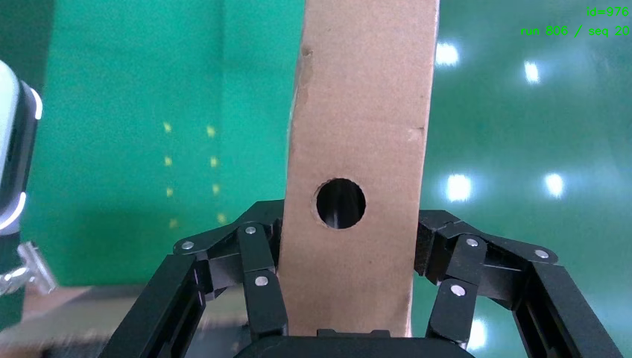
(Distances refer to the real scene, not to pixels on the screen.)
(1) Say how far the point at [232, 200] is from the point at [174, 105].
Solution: Straight line: 18.9 centimeters.
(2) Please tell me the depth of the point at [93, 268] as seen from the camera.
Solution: The point at [93, 268] sits about 48.5 centimeters away.
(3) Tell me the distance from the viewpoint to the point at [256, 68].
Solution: Roughly 60.3 centimeters.
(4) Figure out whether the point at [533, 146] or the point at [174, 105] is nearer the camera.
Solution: That would be the point at [174, 105].
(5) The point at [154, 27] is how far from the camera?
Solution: Somewhere near 56.0 centimeters.
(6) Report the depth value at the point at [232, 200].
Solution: Approximately 55.7 centimeters.
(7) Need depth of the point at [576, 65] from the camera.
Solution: About 84.6 centimeters from the camera.
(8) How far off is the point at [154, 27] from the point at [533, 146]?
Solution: Somewhere around 84.1 centimeters.
